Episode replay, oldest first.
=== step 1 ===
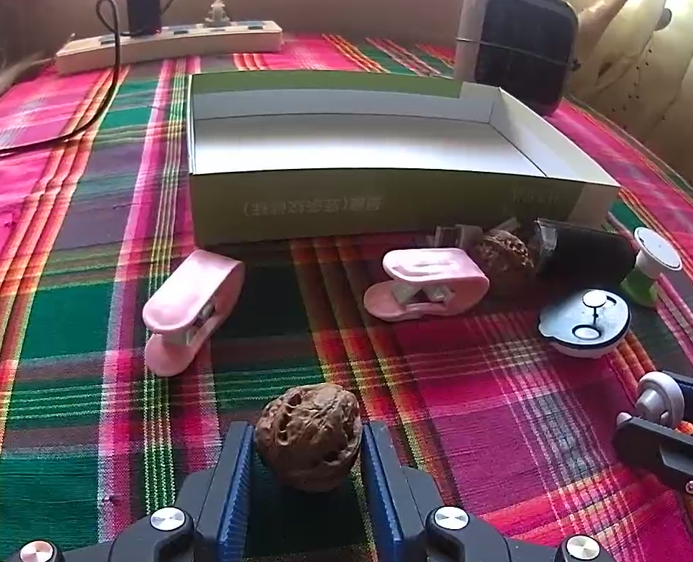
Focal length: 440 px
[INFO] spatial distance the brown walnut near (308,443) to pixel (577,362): 12.7 cm
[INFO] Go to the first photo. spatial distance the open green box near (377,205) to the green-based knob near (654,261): 14.6 cm
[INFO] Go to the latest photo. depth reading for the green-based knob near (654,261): 18.6 cm
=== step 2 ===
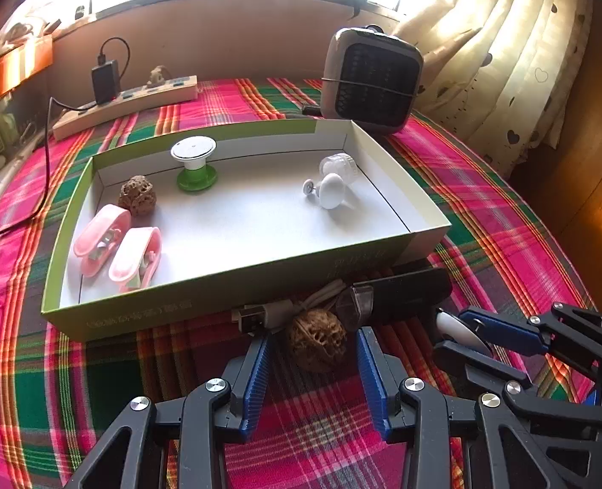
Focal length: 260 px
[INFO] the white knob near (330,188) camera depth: 18.0 cm
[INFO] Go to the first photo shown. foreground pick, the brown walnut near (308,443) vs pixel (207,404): The brown walnut near (308,443)
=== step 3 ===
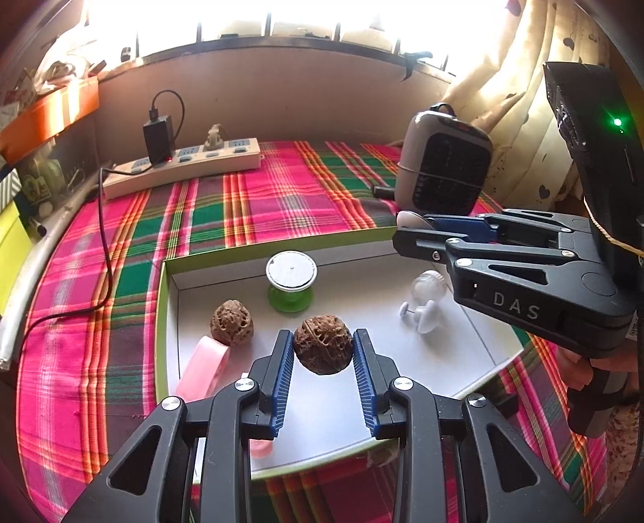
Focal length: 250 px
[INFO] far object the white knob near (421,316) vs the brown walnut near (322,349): The white knob
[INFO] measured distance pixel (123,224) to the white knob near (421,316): 33.0 cm
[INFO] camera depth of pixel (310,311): 18.2 cm
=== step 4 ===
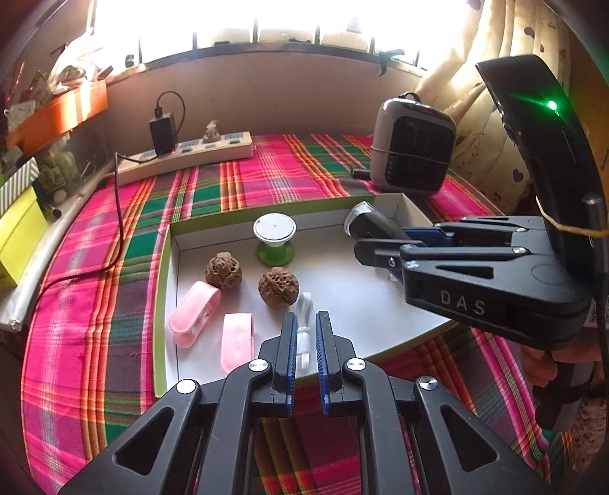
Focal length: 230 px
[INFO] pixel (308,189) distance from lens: 29.1 cm
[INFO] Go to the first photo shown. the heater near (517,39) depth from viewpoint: 34.4 cm
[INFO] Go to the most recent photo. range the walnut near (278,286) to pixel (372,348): 8.0 cm
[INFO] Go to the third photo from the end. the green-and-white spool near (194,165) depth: 17.7 cm
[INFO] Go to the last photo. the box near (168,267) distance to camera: 16.1 cm
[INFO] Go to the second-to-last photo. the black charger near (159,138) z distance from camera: 25.4 cm
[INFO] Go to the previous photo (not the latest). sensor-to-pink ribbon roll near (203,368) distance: 12.0 cm
